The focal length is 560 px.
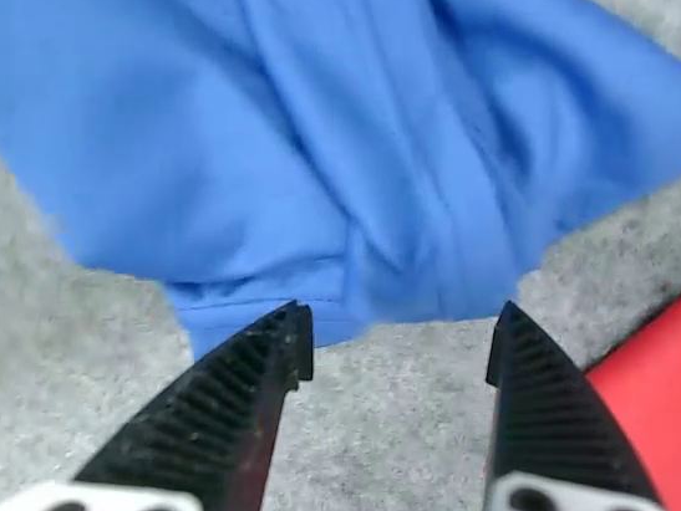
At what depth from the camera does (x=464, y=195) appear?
0.523ft

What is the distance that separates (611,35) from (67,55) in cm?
13.5

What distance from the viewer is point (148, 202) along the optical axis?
145 mm

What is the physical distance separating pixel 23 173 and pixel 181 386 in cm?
6.8

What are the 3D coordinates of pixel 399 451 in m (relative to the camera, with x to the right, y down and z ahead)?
(0.024, 0.080, 0.232)

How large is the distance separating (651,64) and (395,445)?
0.164 meters

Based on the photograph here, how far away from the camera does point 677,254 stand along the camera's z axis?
19.3cm

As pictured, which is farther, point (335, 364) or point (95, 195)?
point (335, 364)

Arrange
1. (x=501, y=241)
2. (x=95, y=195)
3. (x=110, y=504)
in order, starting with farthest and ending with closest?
1. (x=501, y=241)
2. (x=95, y=195)
3. (x=110, y=504)

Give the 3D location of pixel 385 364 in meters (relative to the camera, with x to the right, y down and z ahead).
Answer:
(0.017, 0.042, 0.215)

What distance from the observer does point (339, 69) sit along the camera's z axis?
0.508 ft

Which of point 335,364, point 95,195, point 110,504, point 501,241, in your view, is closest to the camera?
point 110,504

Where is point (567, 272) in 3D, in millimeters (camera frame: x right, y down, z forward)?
(79, 6, 197)

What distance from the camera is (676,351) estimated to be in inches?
6.91

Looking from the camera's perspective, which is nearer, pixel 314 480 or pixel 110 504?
pixel 110 504

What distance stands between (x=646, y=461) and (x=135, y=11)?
0.199 metres

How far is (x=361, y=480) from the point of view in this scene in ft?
0.784

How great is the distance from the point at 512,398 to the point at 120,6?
0.123m

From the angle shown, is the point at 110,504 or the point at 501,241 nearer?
the point at 110,504

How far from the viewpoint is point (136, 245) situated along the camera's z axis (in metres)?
0.148

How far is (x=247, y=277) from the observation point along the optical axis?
0.168 metres

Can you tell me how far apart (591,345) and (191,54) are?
0.166 m

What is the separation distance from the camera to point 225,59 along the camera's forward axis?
150 millimetres
